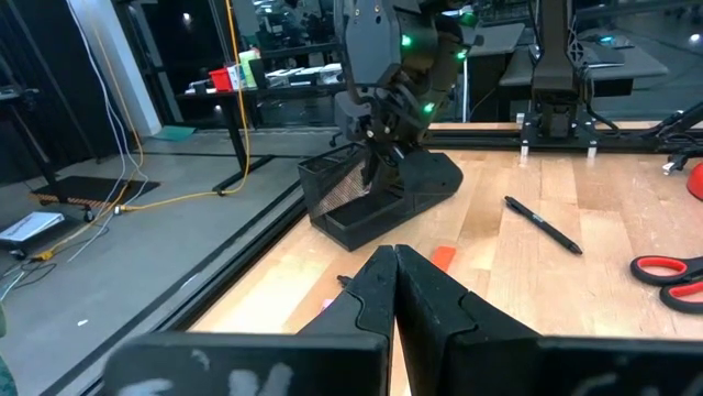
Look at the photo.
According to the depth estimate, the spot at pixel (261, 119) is 4.11 m from the camera.
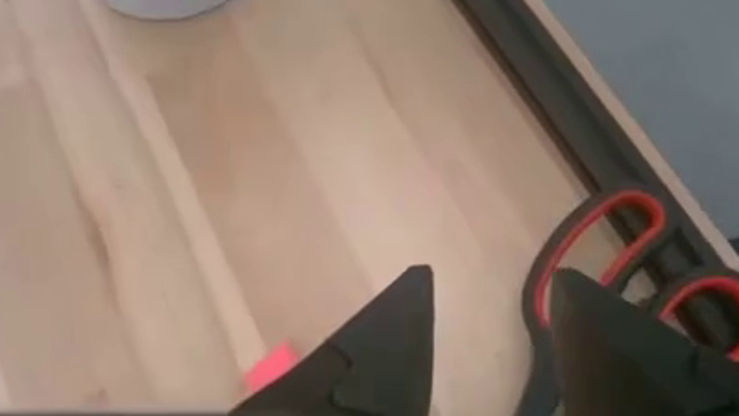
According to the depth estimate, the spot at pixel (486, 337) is 0.23 m from the camera.
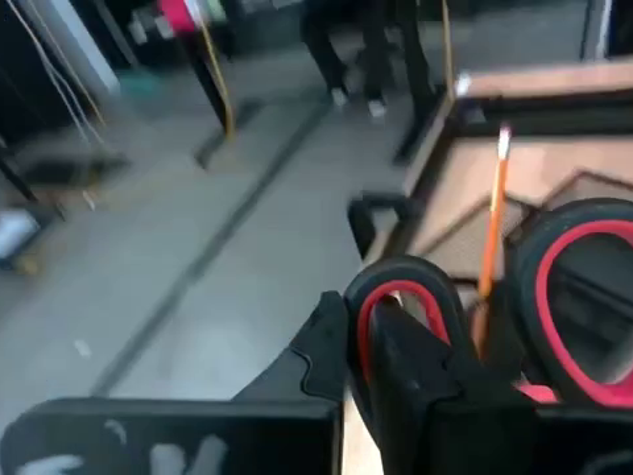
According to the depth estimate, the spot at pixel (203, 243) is 1.99 m from the camera.
